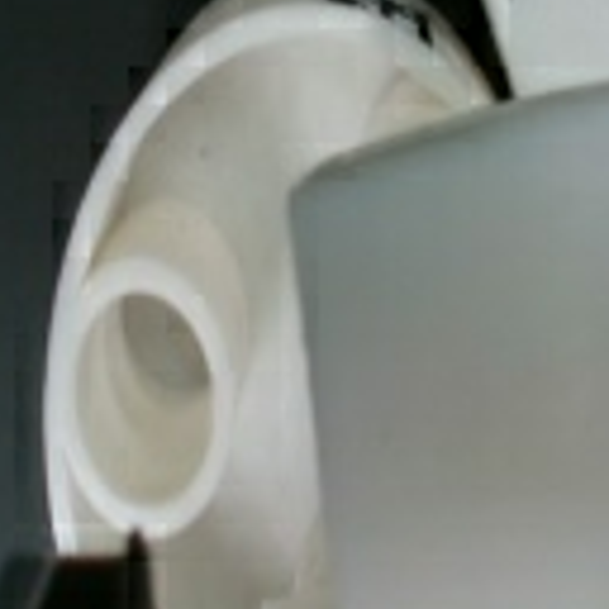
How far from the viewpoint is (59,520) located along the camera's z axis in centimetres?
15.6

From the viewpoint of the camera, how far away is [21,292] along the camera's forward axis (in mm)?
178

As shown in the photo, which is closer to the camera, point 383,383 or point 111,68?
point 383,383

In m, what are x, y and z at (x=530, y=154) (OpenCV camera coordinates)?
(0.019, -0.007, 0.062)

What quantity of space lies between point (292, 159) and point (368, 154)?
0.09 metres

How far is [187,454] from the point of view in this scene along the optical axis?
162mm

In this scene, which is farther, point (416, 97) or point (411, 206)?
point (416, 97)

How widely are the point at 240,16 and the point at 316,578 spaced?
0.07 meters

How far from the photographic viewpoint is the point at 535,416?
0.218 ft

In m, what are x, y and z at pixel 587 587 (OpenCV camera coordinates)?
(0.027, 0.015, 0.070)

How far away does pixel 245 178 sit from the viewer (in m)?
0.16

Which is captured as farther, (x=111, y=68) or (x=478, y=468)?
(x=111, y=68)

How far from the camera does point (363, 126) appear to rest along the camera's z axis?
0.502ft

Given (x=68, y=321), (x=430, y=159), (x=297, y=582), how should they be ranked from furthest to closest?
(x=297, y=582)
(x=68, y=321)
(x=430, y=159)

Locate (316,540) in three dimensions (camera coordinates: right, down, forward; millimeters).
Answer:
(3, 29, 169)

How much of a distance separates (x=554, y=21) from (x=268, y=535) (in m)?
0.09

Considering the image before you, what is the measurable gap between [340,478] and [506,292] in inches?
0.70

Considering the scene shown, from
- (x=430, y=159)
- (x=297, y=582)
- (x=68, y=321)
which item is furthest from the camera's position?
(x=297, y=582)

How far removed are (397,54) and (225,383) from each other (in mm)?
48

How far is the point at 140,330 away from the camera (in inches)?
6.68

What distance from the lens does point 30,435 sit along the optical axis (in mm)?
186

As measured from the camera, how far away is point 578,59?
124 millimetres

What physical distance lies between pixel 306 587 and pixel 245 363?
1.20 inches
